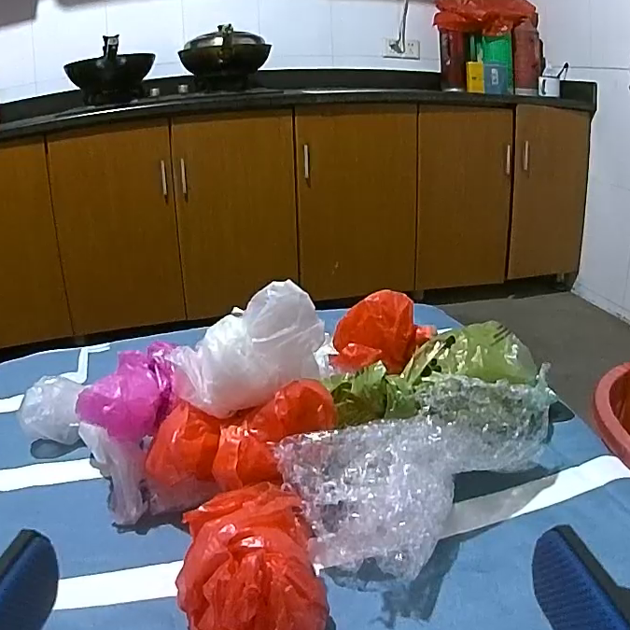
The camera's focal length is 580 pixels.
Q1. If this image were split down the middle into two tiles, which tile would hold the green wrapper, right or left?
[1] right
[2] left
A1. 1

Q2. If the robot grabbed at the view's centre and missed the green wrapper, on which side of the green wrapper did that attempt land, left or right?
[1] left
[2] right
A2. 1

